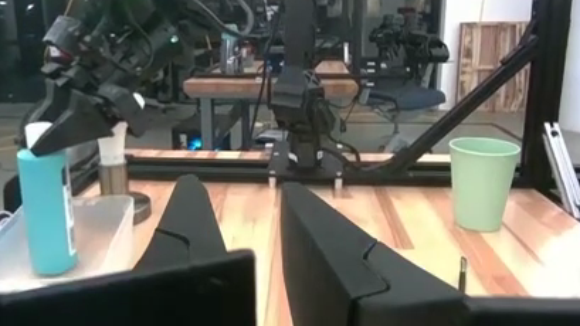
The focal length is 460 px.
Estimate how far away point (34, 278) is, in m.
0.49
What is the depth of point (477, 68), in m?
3.70
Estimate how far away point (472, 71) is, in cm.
372.0
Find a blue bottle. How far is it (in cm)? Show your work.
Pixel: (47, 216)
Opposite edges: (24, 214), (69, 209)
Apparent span = sqrt((69 - 24)^2 + (214 - 209)^2) = 45 px
Actual span: about 4.5 cm
Depth = focal length * actual span / apparent span = 460 * 4.5 / 45 = 46.0 cm
